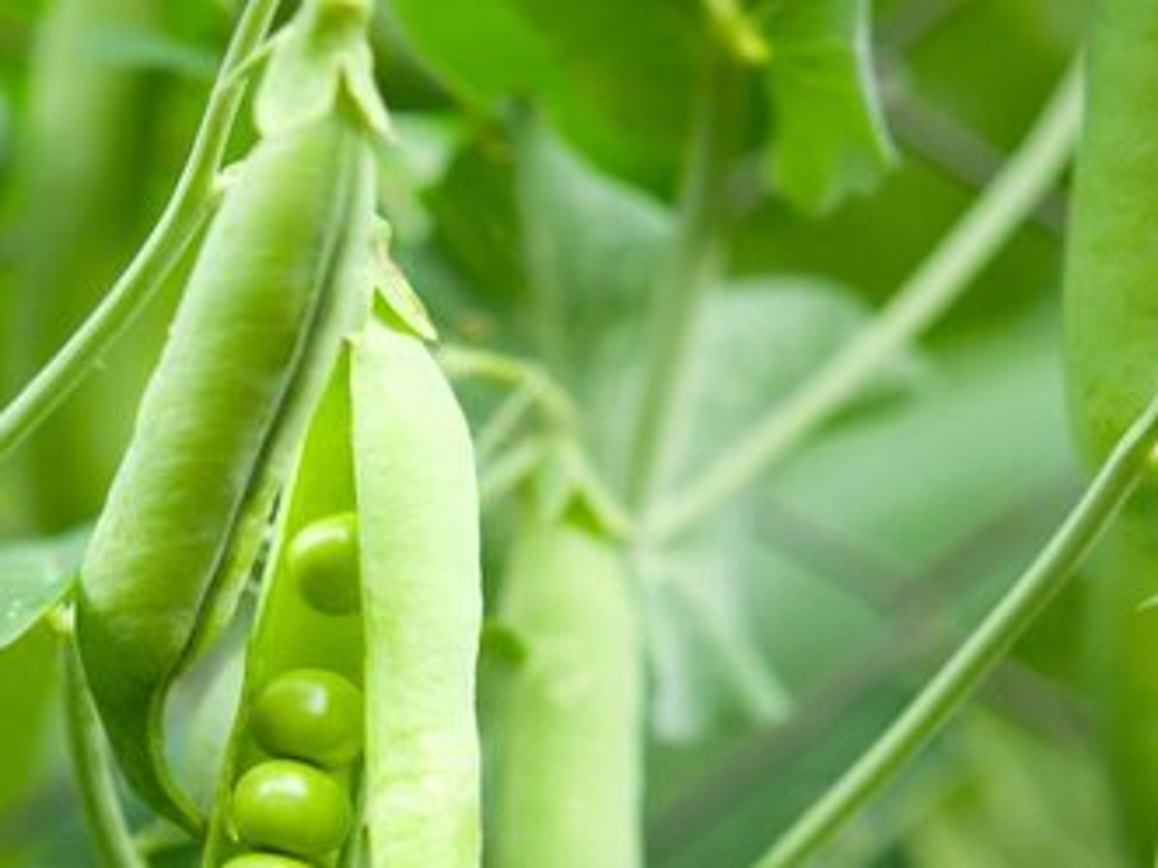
the pea pod at 225,425 measured width - 1.2 centimeters
depth reading for the stem at 981,642 - 37.7 centimeters
the pea pod at 225,425 distance from lens - 33.0 centimeters
spatial distance the pea pod at 225,425 to the stem at 981,642 - 8.0 centimeters
